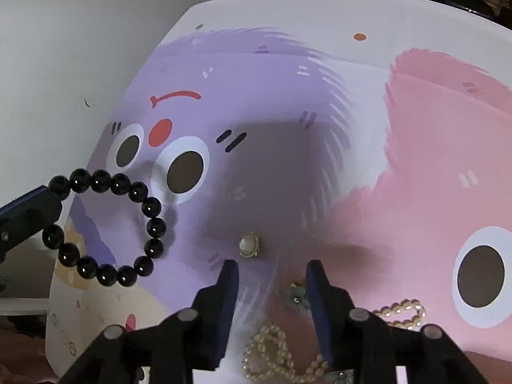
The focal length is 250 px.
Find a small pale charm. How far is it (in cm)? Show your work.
Pixel: (249, 243)
Edge pixels: (249, 231), (249, 257)
Size in the image = 257 − 231 = 26 px
True size ≈ 1.8 cm
Depth = focal length × true size / size in the image = 250 × 1.8 / 26 = 17.3 cm
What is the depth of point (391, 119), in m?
0.17
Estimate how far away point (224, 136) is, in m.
0.21
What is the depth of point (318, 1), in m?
0.24
